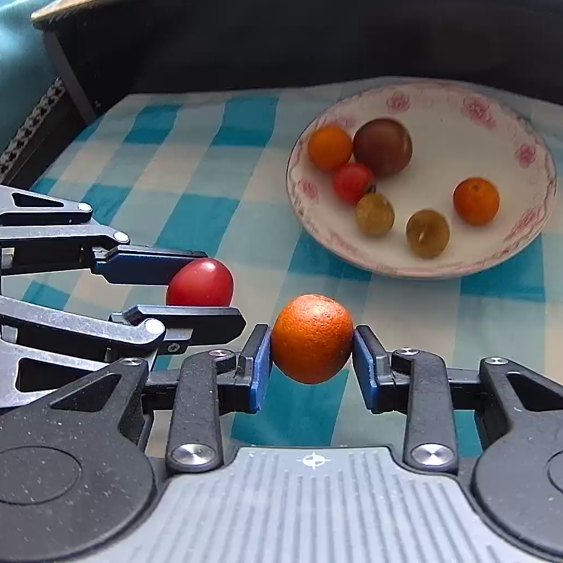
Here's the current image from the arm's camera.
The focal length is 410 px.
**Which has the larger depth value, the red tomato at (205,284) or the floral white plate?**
The floral white plate

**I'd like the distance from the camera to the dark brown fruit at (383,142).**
About 266 mm

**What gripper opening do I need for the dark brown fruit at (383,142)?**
About 41 mm

